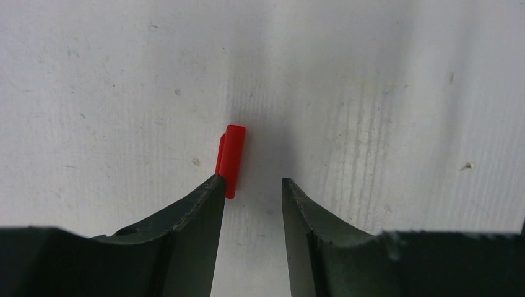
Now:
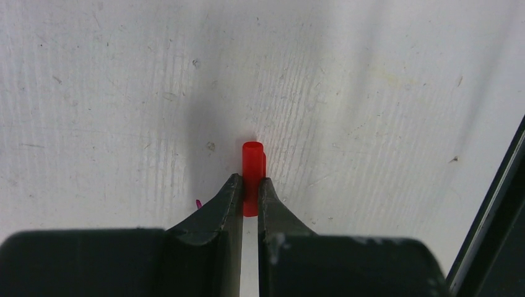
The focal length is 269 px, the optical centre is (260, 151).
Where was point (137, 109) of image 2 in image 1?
[137, 133]
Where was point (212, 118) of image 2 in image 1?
[195, 137]
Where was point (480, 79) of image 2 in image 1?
[478, 72]
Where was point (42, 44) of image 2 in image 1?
[73, 91]
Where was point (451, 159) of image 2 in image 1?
[462, 166]
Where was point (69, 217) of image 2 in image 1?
[94, 224]
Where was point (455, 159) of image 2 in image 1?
[468, 165]
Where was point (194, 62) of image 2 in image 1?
[176, 91]
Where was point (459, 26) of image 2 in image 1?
[435, 20]
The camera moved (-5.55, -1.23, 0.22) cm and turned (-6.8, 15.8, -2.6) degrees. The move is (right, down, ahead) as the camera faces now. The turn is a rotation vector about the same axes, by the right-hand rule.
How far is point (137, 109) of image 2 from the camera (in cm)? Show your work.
Match in image 1: (137, 133)
Lens distortion: small
Corrected for the turn = (137, 133) rotated by (6.8, -15.8, 2.6) degrees = (30, 85)
Parallax in x = 30 - 137 = -107 px
Pixels from centre = 30 - 260 = -230 px
Depth = (focal length * move right - pixels from centre * move ahead) / parallax = (269 * (-5.55) - (-230) * 0.22) / (-107) = (-1492.95 - (-50.6)) / (-107) = -1442.35 / (-107) = 13.5 cm
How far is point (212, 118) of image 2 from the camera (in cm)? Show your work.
Match in image 1: (195, 137)
Lens distortion: small
Corrected for the turn = (195, 137) rotated by (6.8, -15.8, 2.6) degrees = (108, 96)
Parallax in x = 108 - 212 = -104 px
Pixels from centre = 108 - 260 = -152 px
Depth = (focal length * move right - pixels from centre * move ahead) / parallax = (269 * (-5.55) - (-152) * 0.22) / (-104) = (-1492.95 - (-33.44)) / (-104) = -1459.51 / (-104) = 14.0 cm
